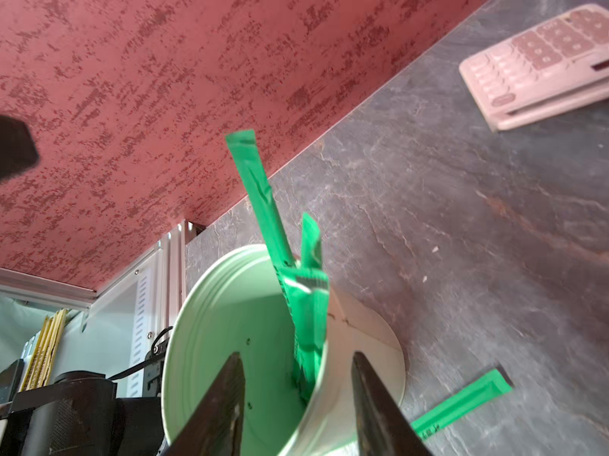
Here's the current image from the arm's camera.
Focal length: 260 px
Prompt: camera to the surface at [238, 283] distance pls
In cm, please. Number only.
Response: 18.0

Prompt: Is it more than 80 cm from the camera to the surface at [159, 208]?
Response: No.

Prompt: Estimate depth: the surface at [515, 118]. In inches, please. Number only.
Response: 8.5

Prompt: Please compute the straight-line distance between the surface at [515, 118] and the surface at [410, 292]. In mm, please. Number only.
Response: 163

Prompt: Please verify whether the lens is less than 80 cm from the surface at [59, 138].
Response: Yes.

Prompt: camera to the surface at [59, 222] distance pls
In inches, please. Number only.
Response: 16.7

